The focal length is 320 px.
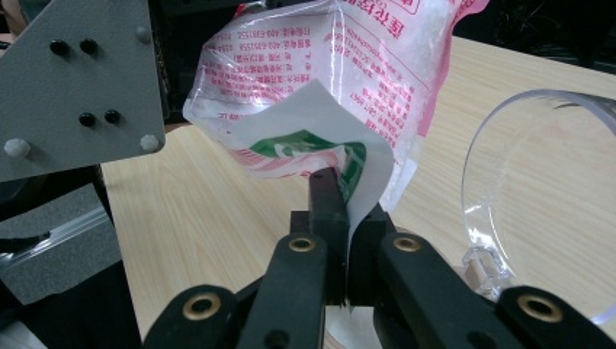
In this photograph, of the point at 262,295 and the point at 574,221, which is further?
the point at 574,221

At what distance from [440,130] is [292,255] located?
1.155 feet

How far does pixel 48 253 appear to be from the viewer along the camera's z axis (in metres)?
1.17

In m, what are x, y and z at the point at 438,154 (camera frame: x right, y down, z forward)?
(0.143, -0.021, 0.345)

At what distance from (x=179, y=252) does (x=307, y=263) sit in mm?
276

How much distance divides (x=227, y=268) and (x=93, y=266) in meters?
1.09

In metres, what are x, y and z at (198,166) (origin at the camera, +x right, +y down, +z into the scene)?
(-0.138, -0.010, 0.398)

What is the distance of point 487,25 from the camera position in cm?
139.2

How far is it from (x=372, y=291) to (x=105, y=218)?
1.45 meters

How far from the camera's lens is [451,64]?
1.582ft

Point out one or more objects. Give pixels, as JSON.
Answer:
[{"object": "clear lid", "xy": [538, 202]}]

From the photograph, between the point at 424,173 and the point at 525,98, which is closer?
the point at 525,98

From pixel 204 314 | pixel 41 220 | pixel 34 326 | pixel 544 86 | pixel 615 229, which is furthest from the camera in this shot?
pixel 41 220

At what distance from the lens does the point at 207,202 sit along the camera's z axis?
349 mm

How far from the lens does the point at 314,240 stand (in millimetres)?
74

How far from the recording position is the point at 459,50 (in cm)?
51.2

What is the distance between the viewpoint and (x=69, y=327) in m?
0.34

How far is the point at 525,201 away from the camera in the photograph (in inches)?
11.20
